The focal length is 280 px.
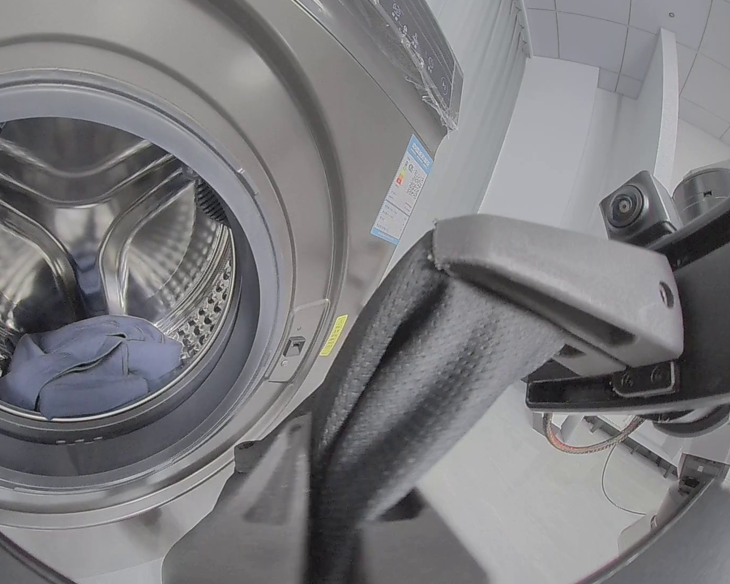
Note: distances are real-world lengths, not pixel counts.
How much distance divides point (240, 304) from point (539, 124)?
281.9 cm

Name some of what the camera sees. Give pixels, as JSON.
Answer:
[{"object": "cloth", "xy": [419, 365]}]

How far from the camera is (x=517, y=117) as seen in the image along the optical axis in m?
2.06

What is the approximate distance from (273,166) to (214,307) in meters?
0.36

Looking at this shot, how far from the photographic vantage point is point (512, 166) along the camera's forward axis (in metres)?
2.11

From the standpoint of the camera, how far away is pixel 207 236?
43.8cm

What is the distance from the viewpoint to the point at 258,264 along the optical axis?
7.55 inches

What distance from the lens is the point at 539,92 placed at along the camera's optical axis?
196.3 centimetres

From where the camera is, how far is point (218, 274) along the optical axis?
460 mm

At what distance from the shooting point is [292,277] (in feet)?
0.78

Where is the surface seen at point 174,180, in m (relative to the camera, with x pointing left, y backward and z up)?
(0.287, -0.339, 0.169)

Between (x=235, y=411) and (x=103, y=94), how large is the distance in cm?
28.5

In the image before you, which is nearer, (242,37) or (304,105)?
(242,37)

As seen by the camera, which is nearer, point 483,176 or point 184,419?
point 184,419

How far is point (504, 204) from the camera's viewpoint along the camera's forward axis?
216.1cm

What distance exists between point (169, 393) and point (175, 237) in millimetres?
272

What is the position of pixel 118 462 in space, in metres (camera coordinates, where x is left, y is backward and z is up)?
(0.226, -0.176, -0.171)
